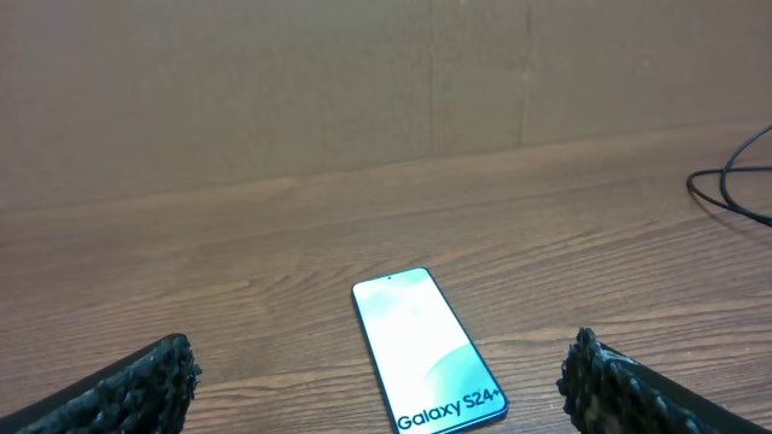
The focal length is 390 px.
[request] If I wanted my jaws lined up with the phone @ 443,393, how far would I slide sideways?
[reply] 3.8 centimeters to the right
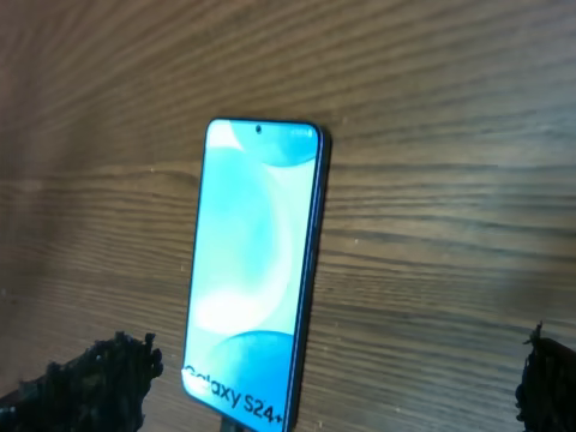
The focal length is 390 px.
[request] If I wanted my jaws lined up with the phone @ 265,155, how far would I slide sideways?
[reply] 3.7 centimeters to the left
